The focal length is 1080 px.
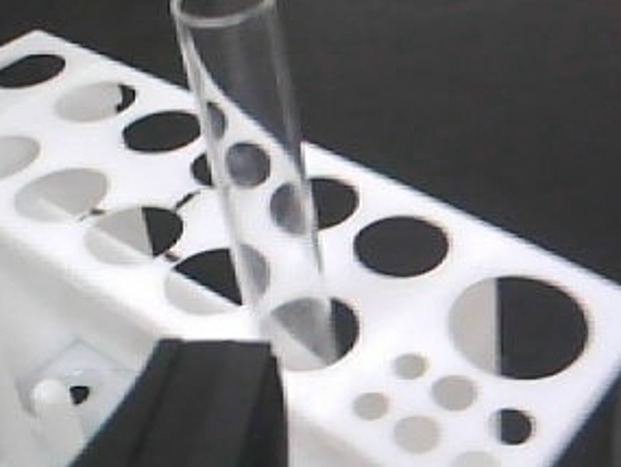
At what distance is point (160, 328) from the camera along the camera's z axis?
255 millimetres

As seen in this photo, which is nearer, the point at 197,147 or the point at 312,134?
the point at 197,147

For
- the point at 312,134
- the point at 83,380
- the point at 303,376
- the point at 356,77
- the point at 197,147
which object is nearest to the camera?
the point at 303,376

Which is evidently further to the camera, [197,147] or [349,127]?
[349,127]

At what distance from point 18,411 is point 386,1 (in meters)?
0.313

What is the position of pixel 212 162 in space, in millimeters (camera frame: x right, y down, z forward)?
(-19, -14, 212)

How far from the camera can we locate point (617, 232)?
39.9 cm

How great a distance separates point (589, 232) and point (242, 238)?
213 mm

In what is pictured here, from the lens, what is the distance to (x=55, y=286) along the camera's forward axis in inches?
12.84

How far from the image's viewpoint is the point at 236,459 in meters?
0.100

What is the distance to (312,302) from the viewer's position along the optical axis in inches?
9.30

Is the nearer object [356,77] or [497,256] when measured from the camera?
[497,256]

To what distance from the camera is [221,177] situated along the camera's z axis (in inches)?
8.37

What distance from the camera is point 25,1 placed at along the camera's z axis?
0.583 meters

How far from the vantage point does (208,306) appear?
10.38 inches

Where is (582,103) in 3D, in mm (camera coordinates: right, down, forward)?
(120, -57, 466)

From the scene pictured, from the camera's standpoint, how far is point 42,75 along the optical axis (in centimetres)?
52.3

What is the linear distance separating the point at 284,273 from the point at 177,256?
0.049m

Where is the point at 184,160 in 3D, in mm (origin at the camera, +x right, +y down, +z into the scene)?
(-34, -20, 298)

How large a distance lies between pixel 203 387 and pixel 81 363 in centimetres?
25.1

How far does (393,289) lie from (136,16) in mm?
347

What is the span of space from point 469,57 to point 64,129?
0.242m

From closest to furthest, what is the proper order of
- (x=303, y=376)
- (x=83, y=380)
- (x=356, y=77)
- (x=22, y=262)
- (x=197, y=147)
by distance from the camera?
(x=303, y=376)
(x=197, y=147)
(x=22, y=262)
(x=83, y=380)
(x=356, y=77)
